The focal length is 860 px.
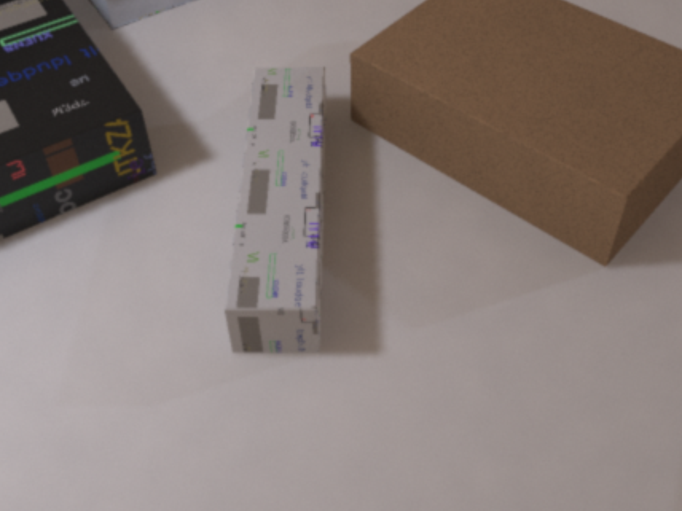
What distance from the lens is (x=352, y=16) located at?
2.010 feet

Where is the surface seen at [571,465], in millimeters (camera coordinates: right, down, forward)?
(102, 92, 394)

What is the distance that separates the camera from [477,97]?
470 mm

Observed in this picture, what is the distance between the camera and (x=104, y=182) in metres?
0.494

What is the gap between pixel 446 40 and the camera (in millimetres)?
504

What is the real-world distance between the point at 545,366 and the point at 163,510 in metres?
0.189

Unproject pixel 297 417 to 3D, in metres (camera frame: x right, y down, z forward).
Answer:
(-0.020, 0.075, 0.411)

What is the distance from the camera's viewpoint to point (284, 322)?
1.353ft

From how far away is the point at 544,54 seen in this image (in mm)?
493

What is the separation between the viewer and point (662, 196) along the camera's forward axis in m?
0.484

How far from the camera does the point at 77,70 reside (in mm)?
496

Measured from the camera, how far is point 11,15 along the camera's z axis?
0.533m

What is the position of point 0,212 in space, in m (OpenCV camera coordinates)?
(-0.186, -0.024, 0.469)
